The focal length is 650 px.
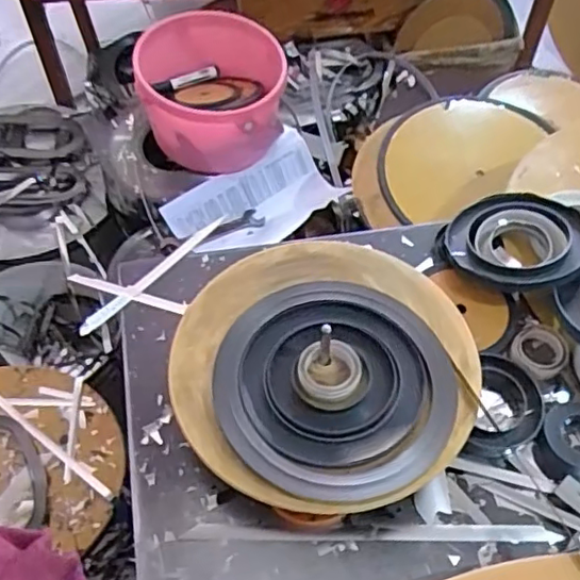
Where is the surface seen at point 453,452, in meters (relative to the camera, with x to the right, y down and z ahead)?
(0.147, 0.146, 0.559)

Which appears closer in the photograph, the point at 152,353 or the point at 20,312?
the point at 152,353

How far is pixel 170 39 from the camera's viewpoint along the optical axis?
1.06 meters

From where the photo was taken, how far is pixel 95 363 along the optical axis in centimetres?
114.4

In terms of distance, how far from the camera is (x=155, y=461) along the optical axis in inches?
24.01

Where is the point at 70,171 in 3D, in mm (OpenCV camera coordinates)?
(-399, -207, 1255)

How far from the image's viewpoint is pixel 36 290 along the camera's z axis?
4.005 feet

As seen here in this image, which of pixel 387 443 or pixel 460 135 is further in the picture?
pixel 460 135

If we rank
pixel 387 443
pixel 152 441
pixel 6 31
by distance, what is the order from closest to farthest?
pixel 387 443, pixel 152 441, pixel 6 31

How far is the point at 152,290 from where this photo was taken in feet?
2.39

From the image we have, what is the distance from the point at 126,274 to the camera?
0.76 meters

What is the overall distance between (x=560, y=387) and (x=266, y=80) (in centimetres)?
74.4

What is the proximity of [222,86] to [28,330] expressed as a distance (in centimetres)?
56.1

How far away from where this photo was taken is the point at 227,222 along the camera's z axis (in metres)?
1.04

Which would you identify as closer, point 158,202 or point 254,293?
point 254,293

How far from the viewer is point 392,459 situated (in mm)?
545

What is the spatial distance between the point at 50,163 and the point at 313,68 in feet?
1.66

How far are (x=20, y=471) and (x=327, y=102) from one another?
0.80m

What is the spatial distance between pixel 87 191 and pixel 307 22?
1.624 feet

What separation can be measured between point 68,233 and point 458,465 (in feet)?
2.81

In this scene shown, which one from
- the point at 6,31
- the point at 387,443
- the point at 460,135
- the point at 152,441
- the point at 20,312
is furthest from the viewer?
the point at 6,31

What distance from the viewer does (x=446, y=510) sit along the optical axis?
57.7cm

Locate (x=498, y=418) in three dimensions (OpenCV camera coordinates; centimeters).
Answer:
(21.0, 13.0, 63.1)
